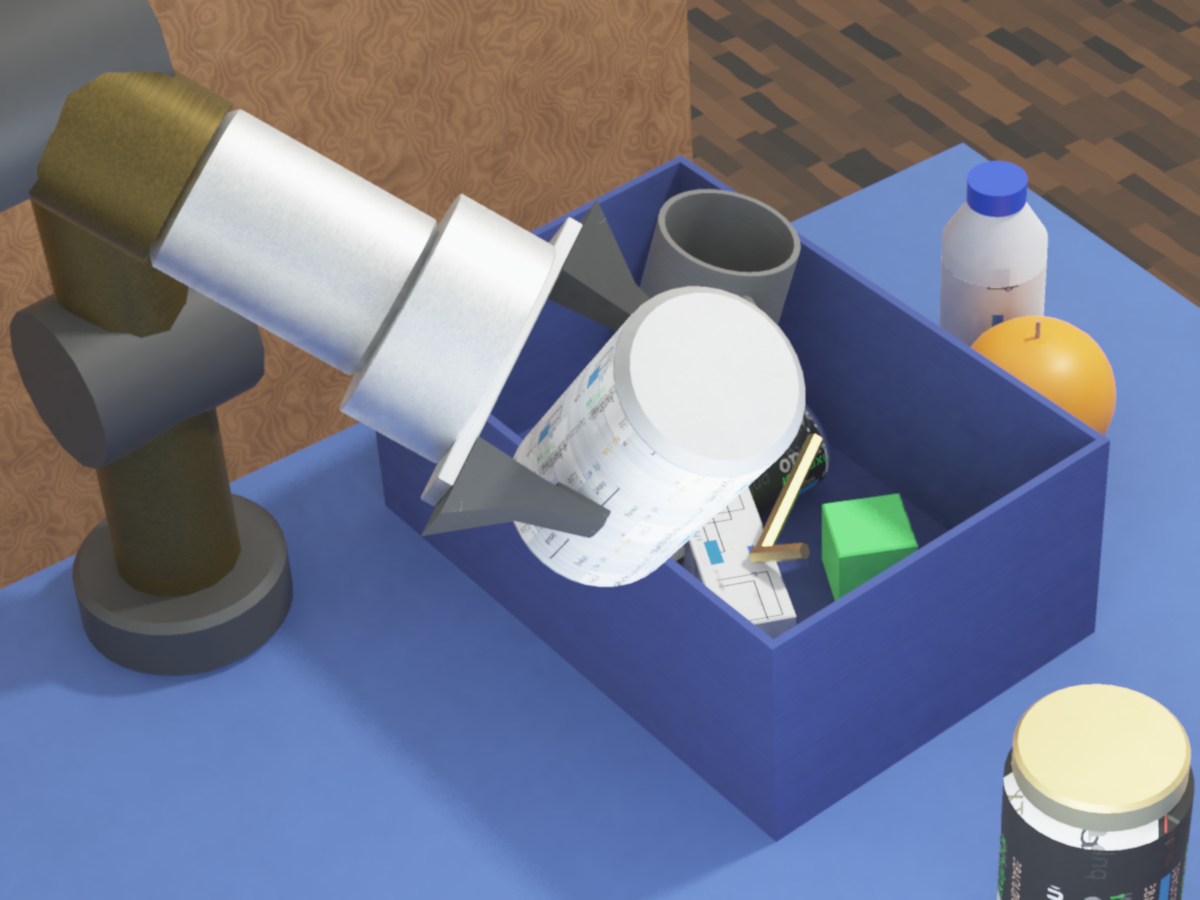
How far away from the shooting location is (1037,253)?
4.860 feet

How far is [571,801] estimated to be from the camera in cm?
133.0

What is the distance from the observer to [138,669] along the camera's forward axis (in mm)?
1400

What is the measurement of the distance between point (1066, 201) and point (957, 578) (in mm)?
1657

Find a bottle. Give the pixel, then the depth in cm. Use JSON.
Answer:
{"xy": [992, 255], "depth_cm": 147.4}

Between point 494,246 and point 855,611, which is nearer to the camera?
point 494,246

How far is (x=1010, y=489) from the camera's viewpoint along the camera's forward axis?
4.556 feet

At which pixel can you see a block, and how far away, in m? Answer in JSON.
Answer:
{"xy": [863, 540], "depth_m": 1.390}

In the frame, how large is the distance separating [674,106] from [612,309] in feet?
3.24

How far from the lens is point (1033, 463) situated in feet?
4.47

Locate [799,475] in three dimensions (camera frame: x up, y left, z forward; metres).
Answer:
(-0.012, -0.095, 1.395)

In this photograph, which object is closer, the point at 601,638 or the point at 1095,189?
the point at 601,638

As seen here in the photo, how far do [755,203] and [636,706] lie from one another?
0.26 metres

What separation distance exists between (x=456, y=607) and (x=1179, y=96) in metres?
1.78

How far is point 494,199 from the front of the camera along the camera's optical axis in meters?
1.93

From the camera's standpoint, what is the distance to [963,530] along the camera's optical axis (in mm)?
1275

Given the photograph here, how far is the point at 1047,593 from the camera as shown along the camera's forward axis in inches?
53.05

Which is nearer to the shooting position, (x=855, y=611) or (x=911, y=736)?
(x=855, y=611)

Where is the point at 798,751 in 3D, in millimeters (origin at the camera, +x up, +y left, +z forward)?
(-131, -86, 1279)
